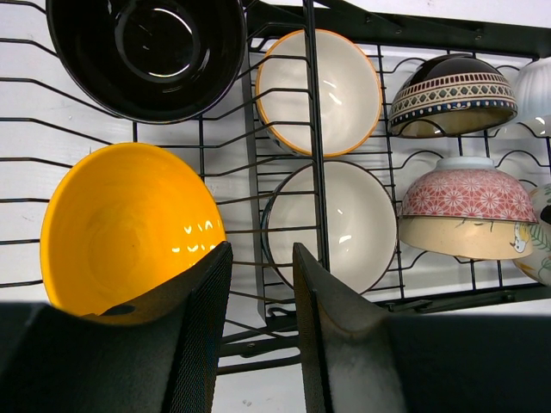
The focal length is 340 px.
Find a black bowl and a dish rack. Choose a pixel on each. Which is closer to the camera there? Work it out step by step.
Black bowl: at (156, 60), depth ≈ 24.6 cm
Dish rack: at (52, 125), depth ≈ 30.9 cm
Depths: 24.6 < 30.9
Answer: black bowl
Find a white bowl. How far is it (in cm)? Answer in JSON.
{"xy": [350, 98], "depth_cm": 31.2}
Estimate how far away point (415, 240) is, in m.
0.30
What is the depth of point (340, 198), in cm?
30.7
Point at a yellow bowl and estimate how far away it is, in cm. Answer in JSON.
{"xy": [133, 217], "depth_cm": 21.8}
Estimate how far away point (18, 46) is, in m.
0.31
